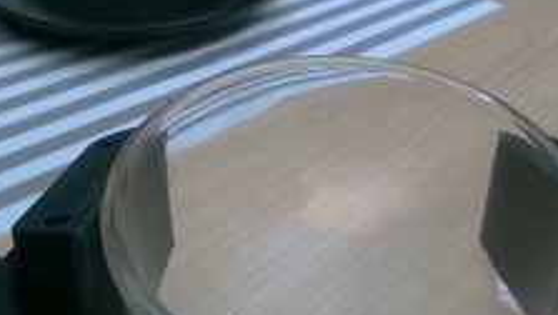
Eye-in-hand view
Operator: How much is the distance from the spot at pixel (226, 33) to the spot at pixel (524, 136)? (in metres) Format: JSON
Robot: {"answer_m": 0.294}
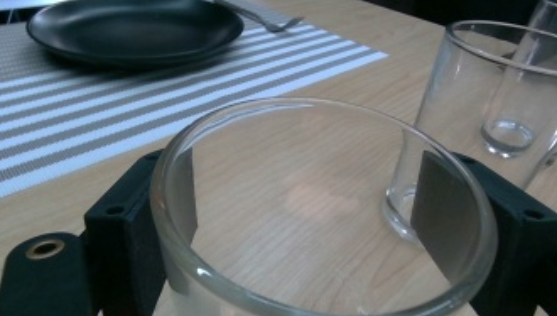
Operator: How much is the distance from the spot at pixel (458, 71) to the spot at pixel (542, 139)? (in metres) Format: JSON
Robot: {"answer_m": 0.043}
